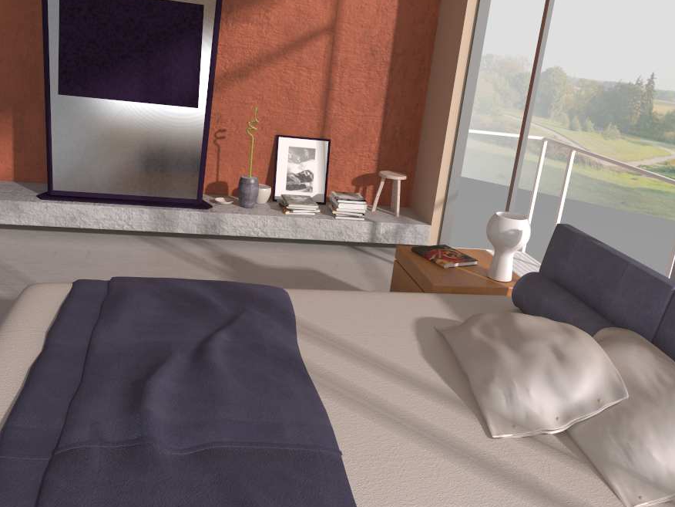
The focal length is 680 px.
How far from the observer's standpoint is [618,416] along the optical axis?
6.73ft

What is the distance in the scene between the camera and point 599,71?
20.2m

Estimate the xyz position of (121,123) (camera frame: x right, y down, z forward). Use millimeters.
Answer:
(-1570, -942, 4995)

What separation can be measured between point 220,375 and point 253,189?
339cm

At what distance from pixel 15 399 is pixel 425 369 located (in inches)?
52.1

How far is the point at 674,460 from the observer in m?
1.91

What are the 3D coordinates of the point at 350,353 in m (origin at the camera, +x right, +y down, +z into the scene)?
(0.05, 0.36, 2.51)

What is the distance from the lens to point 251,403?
2.05 metres

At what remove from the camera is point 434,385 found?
92.5 inches

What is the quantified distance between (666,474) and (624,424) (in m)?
0.18

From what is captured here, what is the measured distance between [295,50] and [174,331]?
11.9ft

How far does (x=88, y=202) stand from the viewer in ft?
16.7

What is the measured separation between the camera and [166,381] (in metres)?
2.07

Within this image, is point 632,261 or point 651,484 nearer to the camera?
point 651,484

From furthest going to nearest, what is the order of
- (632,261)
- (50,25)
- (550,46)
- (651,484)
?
(550,46)
(50,25)
(632,261)
(651,484)

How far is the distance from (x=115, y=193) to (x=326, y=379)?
3353 millimetres

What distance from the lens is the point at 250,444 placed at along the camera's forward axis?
6.09 feet

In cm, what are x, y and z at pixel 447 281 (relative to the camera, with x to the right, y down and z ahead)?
(55, 14, 342)

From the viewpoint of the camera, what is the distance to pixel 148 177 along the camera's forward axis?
5131 millimetres

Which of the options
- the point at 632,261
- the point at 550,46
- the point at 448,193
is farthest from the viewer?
the point at 550,46

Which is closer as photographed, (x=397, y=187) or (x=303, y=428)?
(x=303, y=428)

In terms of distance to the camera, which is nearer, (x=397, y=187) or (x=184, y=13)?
(x=184, y=13)

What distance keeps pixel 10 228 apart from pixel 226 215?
5.20 feet
